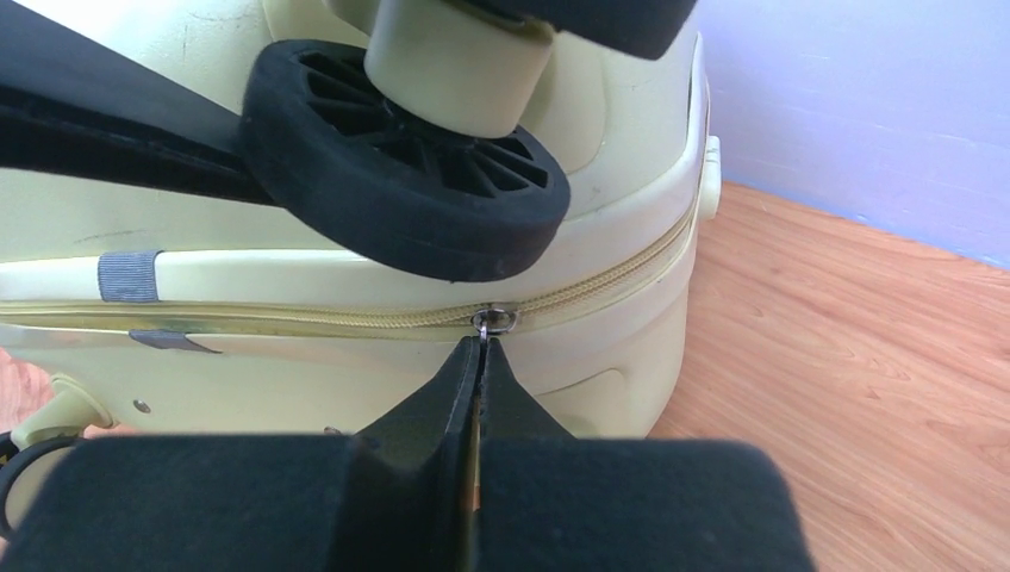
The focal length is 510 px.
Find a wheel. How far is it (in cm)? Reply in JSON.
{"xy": [432, 199], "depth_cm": 6.1}
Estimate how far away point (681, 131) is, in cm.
14.5
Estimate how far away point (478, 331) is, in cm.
14.2
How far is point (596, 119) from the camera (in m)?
0.135
